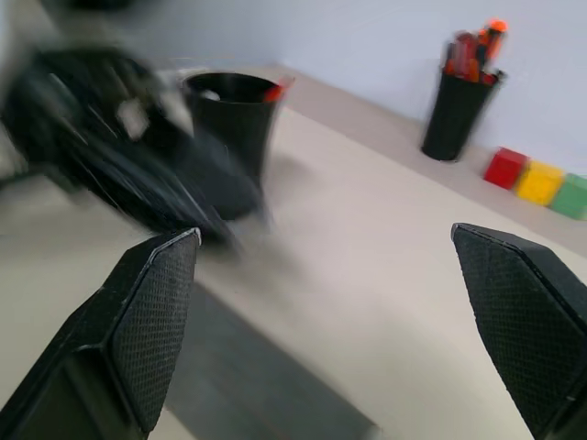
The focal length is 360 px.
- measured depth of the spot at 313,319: 25.0 cm
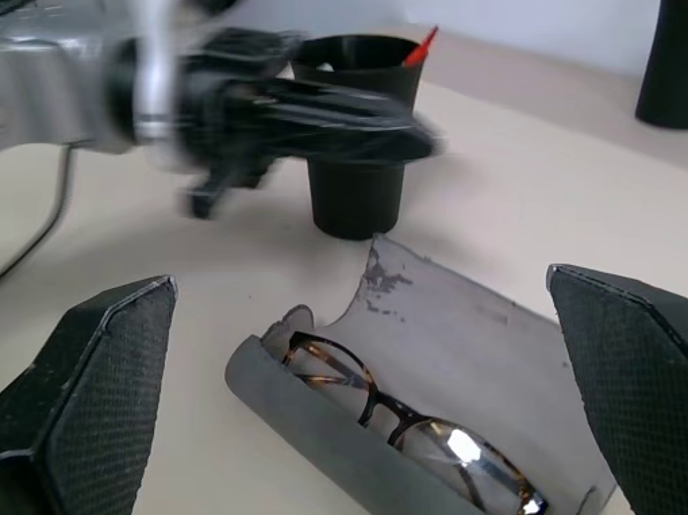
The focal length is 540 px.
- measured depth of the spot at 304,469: 22.2 cm
